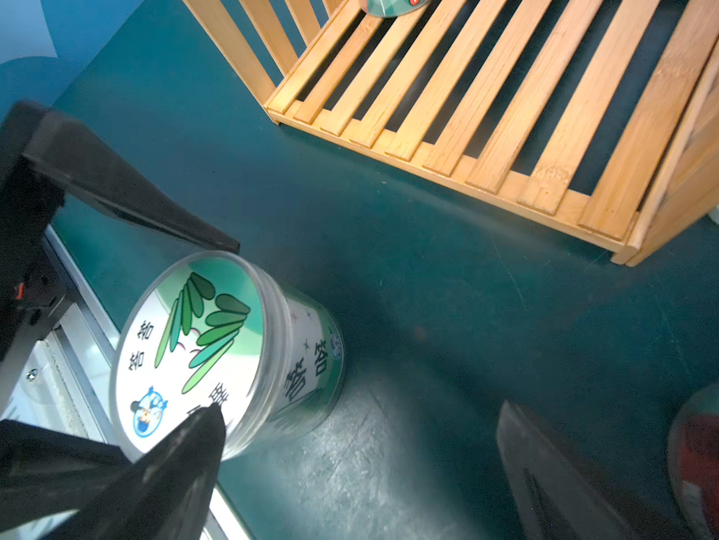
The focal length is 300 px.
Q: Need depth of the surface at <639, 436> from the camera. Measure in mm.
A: 145 mm
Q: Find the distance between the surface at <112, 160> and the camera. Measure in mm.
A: 127 mm
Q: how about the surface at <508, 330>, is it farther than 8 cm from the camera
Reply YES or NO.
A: YES
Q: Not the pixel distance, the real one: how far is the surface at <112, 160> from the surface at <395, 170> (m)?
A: 0.172 m
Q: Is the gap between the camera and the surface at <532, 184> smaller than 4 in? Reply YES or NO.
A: NO
